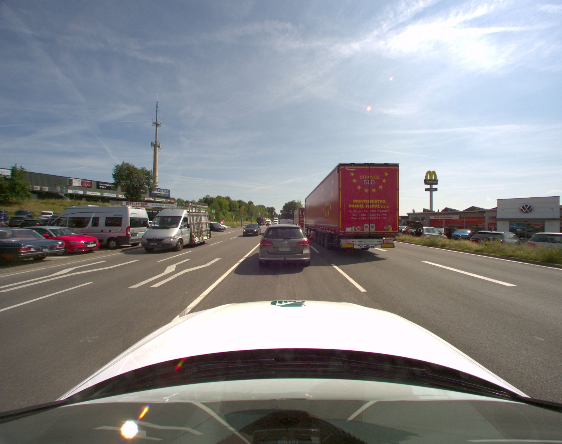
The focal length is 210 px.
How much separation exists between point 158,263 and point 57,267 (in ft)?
11.5

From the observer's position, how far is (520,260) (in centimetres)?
792

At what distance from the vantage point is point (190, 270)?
6896mm

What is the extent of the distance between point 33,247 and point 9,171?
237 feet

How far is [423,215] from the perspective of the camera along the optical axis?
3337 centimetres

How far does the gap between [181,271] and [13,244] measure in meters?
7.20

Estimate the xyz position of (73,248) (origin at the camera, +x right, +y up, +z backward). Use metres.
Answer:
(-10.73, -1.38, -10.68)

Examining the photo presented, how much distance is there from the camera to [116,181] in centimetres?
5367

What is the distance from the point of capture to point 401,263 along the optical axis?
7.57 meters

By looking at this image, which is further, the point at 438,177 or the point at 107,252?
the point at 438,177

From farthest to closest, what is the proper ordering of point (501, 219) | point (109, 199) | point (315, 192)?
point (109, 199), point (501, 219), point (315, 192)

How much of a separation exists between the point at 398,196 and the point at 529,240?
252 inches

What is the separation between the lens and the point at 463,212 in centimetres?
2979

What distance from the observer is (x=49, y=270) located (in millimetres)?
7360

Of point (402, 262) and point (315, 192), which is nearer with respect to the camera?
point (402, 262)

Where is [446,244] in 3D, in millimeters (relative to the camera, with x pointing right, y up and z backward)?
(9160, -1352, -11940)

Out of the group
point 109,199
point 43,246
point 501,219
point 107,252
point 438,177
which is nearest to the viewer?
point 43,246

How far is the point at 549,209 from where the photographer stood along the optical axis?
2182 cm

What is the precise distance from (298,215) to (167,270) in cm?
2758

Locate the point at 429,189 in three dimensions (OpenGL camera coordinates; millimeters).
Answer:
(31770, 6785, -46263)

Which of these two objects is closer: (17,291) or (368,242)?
(17,291)

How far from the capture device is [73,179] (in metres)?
60.2

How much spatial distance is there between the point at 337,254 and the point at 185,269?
20.0 feet
